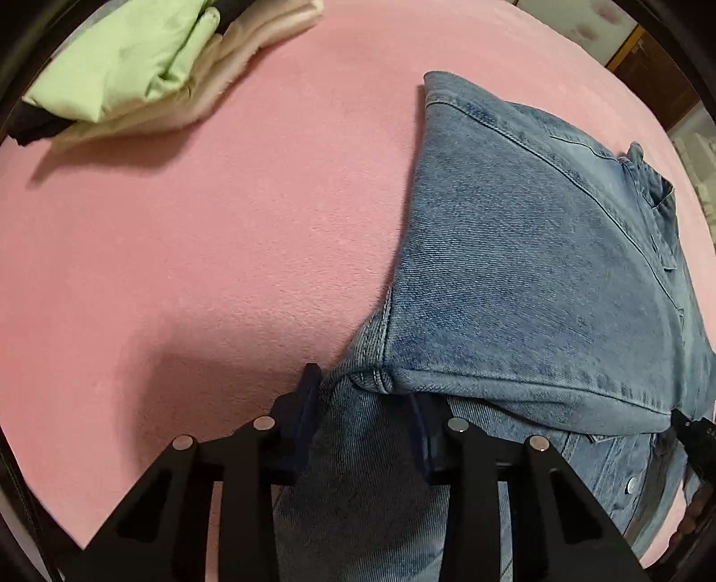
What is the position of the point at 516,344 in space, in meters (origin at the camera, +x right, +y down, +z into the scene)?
(0.064, 0.016, 0.096)

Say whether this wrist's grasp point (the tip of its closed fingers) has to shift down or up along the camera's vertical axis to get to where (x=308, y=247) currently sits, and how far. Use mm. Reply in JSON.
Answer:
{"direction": "up", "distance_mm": 57}

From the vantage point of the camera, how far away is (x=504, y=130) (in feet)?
0.403

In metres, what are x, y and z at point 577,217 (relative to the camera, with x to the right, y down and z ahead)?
(0.128, -0.050, 0.116)

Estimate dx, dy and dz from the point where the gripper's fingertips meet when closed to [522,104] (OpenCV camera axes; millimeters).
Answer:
(137, -200, 20)

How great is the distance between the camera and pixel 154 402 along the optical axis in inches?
3.45

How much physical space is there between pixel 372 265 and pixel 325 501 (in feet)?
0.300

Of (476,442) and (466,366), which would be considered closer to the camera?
(476,442)

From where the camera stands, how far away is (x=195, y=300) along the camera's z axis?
0.317ft

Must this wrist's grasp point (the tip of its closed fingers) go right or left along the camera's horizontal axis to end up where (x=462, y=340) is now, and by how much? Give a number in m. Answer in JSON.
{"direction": "right", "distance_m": 0.039}

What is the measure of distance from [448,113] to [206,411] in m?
0.185

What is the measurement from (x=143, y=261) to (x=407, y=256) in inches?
4.61

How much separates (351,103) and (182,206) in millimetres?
110

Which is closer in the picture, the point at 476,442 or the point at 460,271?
the point at 476,442

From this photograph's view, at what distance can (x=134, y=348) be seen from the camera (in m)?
0.090

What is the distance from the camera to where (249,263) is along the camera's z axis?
0.331 feet

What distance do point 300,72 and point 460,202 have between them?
0.475 feet

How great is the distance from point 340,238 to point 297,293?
0.092 feet

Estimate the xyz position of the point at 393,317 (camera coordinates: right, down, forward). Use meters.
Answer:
(0.013, 0.004, 0.093)

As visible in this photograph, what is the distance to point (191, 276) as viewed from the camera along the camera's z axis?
98 millimetres

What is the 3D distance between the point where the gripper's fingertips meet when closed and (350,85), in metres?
0.176

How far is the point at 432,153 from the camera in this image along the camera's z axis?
11.1cm

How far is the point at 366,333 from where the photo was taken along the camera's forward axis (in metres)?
0.093

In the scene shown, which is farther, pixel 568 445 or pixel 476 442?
pixel 568 445

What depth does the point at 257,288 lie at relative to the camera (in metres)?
0.099
